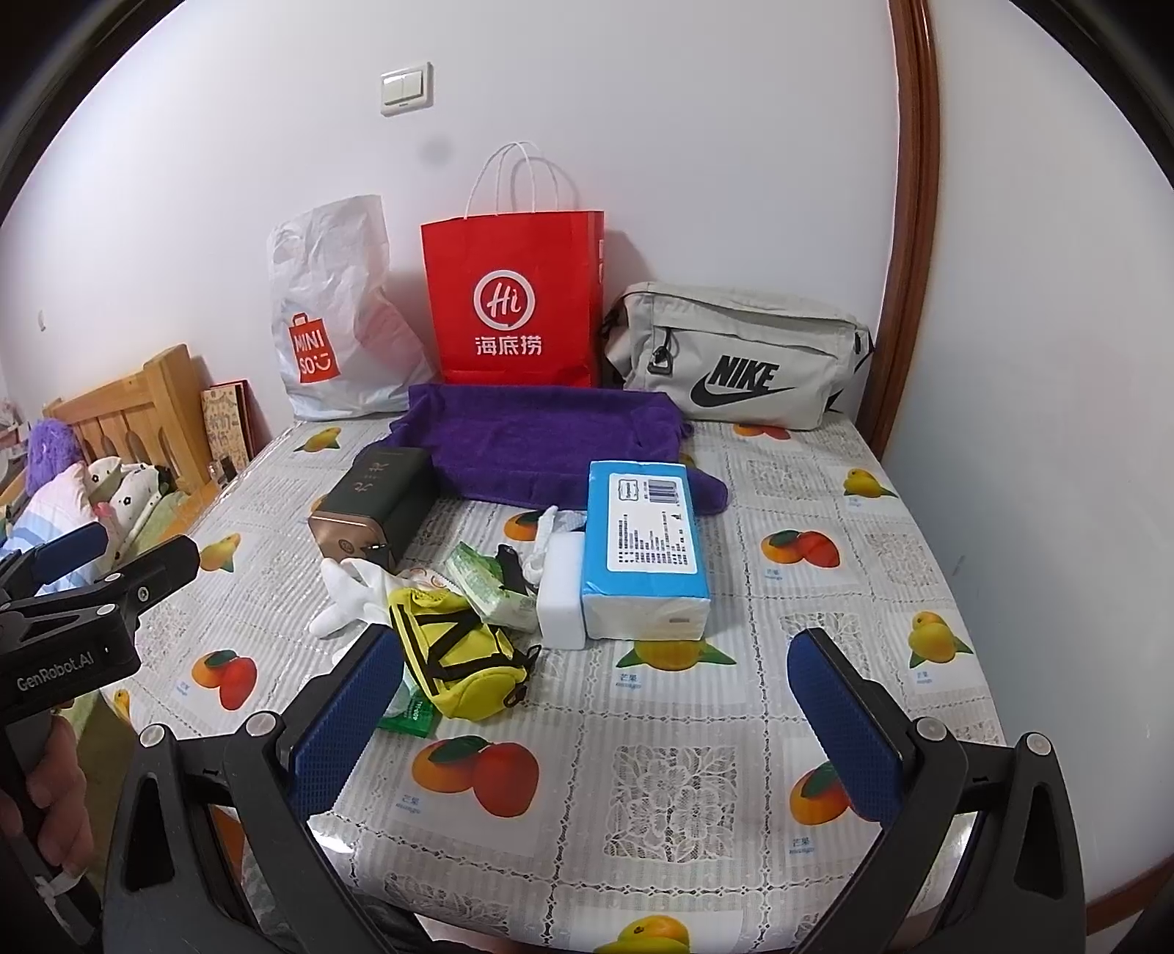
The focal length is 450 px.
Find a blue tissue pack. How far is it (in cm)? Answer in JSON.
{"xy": [646, 588], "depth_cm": 30.1}
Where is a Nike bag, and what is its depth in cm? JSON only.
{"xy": [727, 352], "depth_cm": 55.1}
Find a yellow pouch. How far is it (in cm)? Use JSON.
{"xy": [467, 667], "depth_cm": 27.2}
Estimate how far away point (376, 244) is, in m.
0.482
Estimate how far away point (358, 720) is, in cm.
7.9
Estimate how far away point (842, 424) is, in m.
0.629
